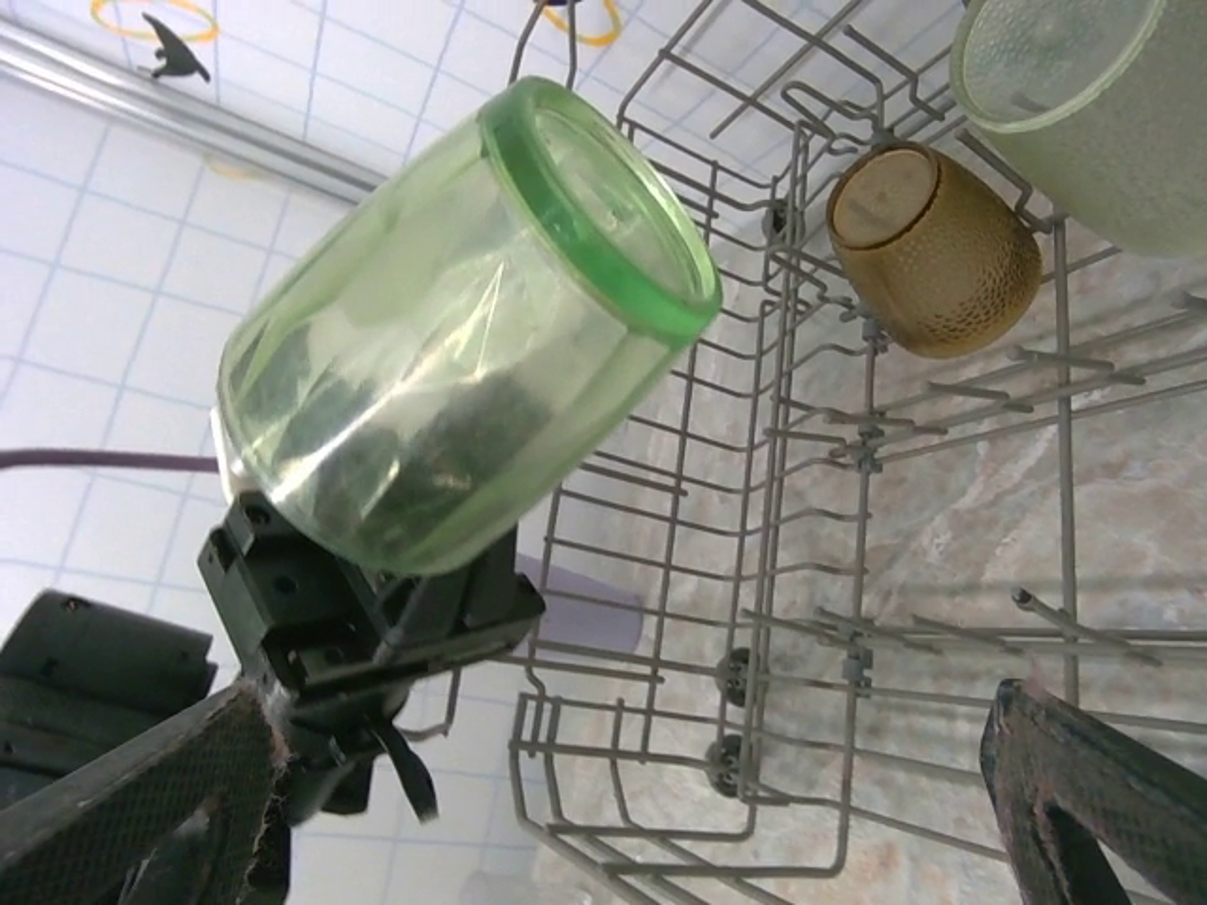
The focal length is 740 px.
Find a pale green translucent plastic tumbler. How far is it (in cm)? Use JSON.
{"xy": [472, 330], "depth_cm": 14.1}
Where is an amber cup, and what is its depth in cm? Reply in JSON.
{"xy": [936, 255], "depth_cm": 28.9}
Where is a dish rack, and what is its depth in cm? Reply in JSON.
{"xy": [840, 519], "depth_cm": 44.2}
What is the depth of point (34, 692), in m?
0.229
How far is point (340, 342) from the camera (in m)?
0.148
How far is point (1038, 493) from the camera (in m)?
0.338
